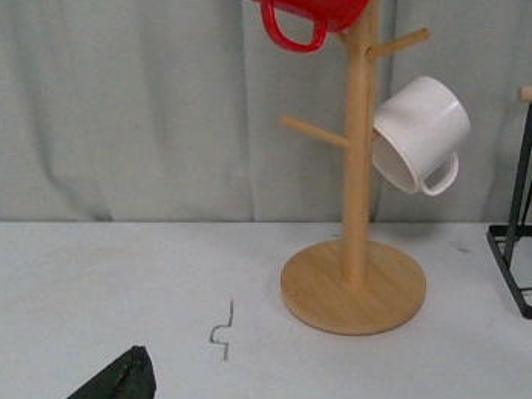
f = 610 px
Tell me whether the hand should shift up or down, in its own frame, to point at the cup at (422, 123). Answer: Down.
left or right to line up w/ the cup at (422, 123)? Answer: Right.
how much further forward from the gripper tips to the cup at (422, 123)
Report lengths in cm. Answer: Approx. 36.1 cm.
